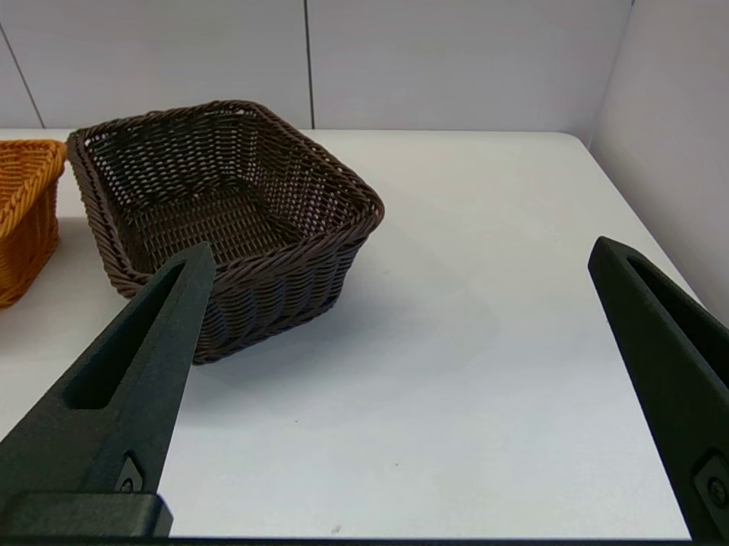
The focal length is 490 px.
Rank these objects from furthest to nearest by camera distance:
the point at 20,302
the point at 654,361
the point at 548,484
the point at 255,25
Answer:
the point at 255,25 > the point at 20,302 > the point at 548,484 > the point at 654,361

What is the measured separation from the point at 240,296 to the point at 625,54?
1.975ft

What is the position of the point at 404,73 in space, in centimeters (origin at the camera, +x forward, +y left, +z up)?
(66.5, -5.4, 27.2)

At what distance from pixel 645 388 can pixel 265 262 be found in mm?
255

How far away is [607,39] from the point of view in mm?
637

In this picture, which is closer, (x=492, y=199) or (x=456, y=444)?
(x=456, y=444)

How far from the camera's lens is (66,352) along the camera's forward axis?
38.6cm

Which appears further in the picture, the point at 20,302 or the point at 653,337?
the point at 20,302

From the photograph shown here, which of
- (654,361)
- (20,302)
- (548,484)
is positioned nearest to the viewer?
(654,361)

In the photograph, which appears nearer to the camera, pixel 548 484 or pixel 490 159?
pixel 548 484

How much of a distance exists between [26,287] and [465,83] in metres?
0.574

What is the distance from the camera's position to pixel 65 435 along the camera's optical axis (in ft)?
0.224

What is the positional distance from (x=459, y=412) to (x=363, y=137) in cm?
46.0

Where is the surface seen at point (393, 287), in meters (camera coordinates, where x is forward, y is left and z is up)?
(0.452, -0.027, -0.013)

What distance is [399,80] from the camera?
0.672 m

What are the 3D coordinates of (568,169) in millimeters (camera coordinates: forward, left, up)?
(628, -259, 132)

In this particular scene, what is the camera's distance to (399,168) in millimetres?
630

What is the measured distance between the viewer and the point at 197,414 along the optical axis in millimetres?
344

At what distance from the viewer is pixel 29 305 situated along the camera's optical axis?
426 millimetres

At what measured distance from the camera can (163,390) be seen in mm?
89

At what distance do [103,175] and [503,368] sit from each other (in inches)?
15.71

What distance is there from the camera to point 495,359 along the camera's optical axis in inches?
15.24

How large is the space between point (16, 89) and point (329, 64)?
449mm
